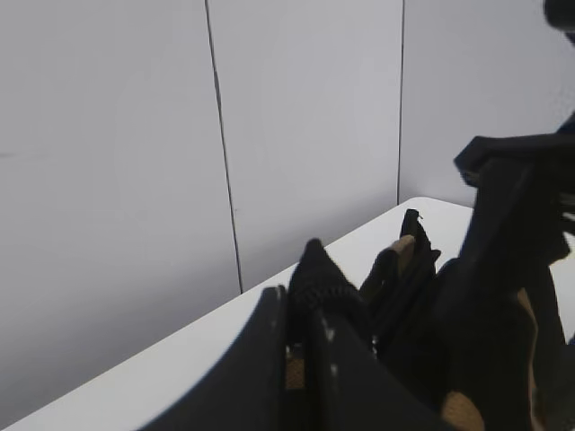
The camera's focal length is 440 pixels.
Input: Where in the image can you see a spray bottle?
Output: I don't see the spray bottle anywhere in the frame.
Input: At which pixel can you see a pale panelled wall, and how far away, in centimeters?
Output: (117,162), 47 centimetres
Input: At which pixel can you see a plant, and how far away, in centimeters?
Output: I can't tell, because I don't see any plant.
